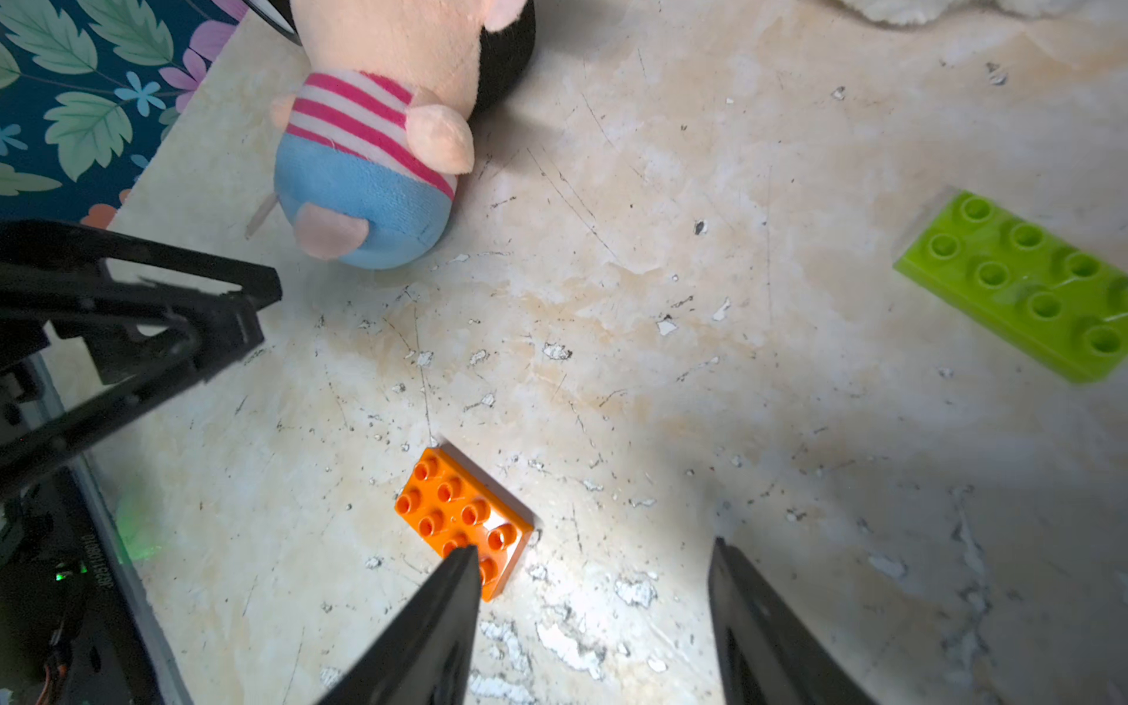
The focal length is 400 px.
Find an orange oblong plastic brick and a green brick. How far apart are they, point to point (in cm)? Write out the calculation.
Orange oblong plastic brick: at (448, 507), depth ≈ 17.6 cm
Green brick: at (1047, 297), depth ≈ 12.6 cm
Gap in the image plane ≈ 22.2 cm
Depth gap = 17.6 − 12.6 = 5.0 cm
Distance = √(gap in the image plane² + depth gap²) = √(22.2² + 5.0²) = 22.8 cm
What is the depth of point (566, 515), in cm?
17.0
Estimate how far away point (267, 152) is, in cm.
30.6
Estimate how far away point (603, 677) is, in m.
0.152
